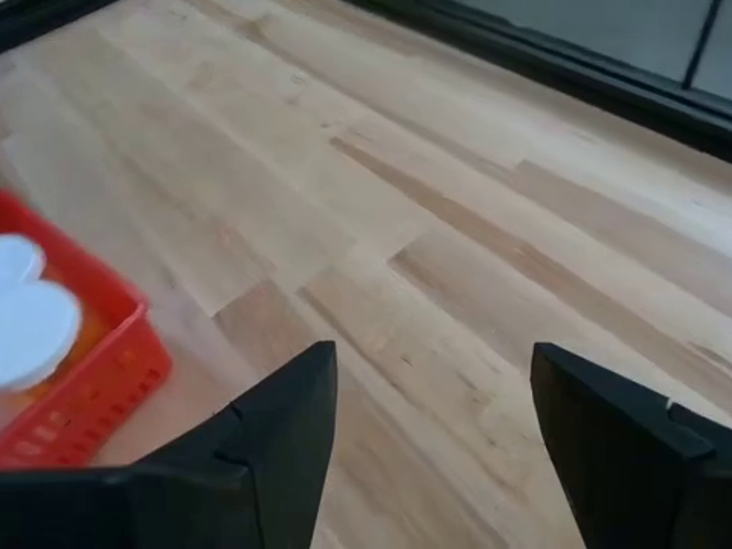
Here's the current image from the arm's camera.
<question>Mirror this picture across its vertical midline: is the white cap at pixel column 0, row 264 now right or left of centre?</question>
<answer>Right.</answer>
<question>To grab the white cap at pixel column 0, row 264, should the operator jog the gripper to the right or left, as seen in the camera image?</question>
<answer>Left.</answer>
